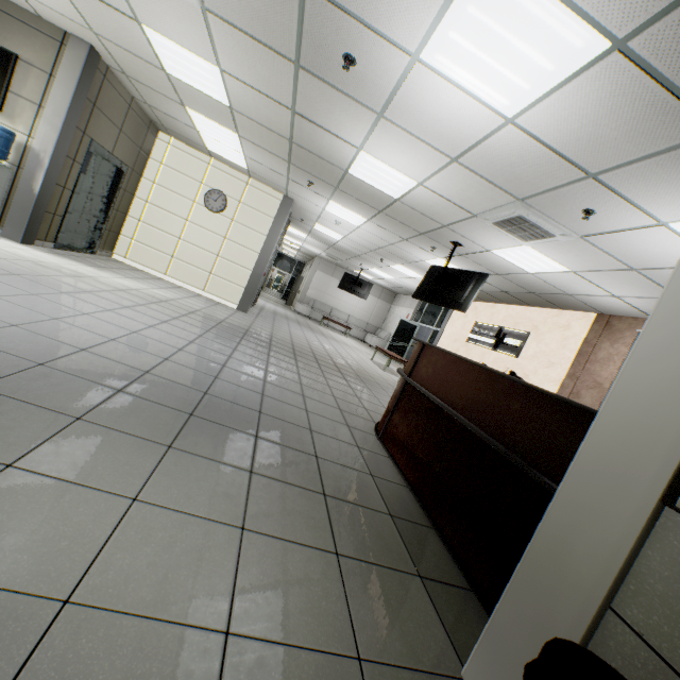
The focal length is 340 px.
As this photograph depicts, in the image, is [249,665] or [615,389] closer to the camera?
[249,665]

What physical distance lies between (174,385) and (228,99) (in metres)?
4.52

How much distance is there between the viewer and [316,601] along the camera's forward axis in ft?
4.61

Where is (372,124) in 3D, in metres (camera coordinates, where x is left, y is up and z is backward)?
(-0.39, 2.57, -4.06)

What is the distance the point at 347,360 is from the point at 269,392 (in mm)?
5351

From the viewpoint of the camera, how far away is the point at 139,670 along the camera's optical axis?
3.10 ft

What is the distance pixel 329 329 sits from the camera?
1720 centimetres

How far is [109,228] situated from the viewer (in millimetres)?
7910

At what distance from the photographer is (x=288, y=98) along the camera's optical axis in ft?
14.0

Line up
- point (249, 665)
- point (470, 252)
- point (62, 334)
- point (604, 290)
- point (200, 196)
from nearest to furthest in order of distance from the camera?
point (249, 665)
point (62, 334)
point (604, 290)
point (470, 252)
point (200, 196)

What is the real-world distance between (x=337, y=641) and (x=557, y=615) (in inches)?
30.7

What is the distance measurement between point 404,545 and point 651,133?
3.43m

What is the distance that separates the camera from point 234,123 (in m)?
5.83

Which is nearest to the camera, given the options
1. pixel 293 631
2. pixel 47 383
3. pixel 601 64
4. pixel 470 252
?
pixel 293 631

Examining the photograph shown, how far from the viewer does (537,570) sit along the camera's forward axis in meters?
1.26

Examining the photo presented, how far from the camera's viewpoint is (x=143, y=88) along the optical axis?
6.05 metres

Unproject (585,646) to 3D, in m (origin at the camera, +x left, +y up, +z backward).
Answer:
(-0.77, -0.96, -1.06)

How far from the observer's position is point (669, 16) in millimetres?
1823

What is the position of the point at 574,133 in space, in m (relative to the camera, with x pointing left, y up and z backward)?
(-1.97, 1.74, -2.86)

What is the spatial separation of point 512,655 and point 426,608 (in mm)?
492

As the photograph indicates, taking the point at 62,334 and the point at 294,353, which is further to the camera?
the point at 294,353

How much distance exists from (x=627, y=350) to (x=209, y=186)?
9864 mm

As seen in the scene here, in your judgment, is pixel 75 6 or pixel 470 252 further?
pixel 470 252
